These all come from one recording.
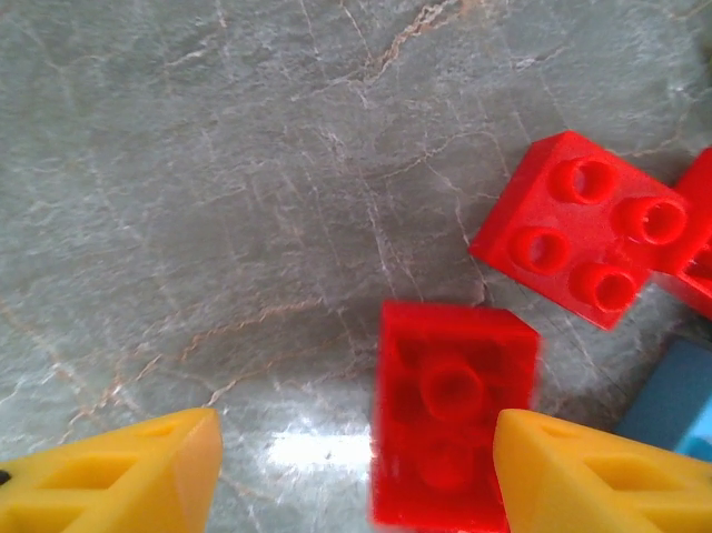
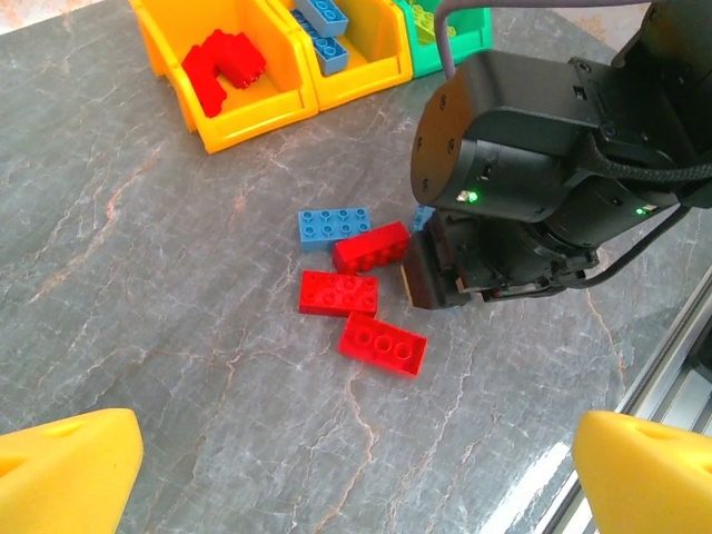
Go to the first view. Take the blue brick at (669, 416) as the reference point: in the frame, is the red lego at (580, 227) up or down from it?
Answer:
up
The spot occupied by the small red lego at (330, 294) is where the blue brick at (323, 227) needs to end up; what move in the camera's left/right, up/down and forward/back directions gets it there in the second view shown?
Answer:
right 0.7 centimetres, down 5.7 centimetres, back 2.6 centimetres
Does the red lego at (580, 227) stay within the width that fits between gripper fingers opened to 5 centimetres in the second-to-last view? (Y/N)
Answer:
Y
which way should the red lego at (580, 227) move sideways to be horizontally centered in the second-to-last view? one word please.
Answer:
left
